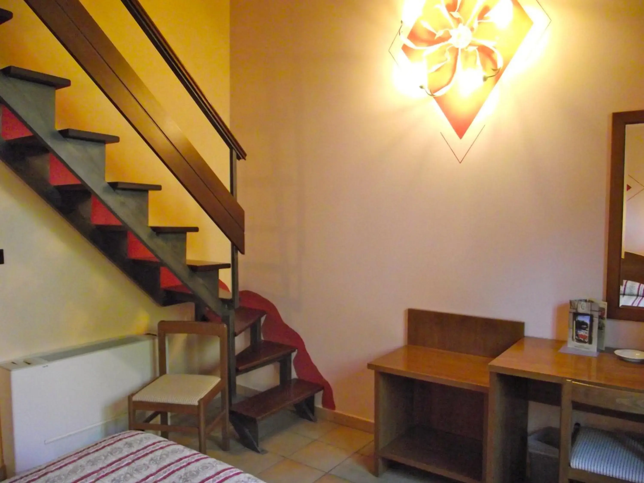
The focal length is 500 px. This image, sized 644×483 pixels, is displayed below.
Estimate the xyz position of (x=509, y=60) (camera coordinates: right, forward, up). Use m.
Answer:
(0.98, 2.63, 0.95)

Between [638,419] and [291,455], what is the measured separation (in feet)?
5.89

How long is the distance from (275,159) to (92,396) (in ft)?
6.37

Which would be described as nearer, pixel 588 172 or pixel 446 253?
pixel 588 172

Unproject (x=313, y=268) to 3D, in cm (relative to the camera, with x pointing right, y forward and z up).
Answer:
(-6, 349, -19)

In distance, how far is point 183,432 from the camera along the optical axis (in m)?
2.75

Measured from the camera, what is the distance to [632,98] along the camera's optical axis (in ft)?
7.67

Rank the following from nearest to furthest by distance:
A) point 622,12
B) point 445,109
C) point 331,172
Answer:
point 622,12 → point 445,109 → point 331,172

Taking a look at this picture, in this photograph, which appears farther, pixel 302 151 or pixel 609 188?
pixel 302 151

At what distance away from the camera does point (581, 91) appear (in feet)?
8.05

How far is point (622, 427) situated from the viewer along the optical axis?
92.7 inches

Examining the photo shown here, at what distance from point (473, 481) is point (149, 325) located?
2.20 m

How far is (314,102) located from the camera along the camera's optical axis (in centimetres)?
341

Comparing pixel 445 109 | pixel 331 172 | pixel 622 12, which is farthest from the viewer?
pixel 331 172

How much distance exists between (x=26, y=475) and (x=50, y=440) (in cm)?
95

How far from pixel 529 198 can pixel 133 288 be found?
2455 mm

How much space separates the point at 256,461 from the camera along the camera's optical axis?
2.85 m

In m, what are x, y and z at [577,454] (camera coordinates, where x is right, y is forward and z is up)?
(1.03, 2.02, -0.86)

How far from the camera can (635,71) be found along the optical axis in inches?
91.6

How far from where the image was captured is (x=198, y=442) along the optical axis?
296cm

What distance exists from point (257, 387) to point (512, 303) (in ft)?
6.71

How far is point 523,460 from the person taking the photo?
2.59 m

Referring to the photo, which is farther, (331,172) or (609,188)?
(331,172)
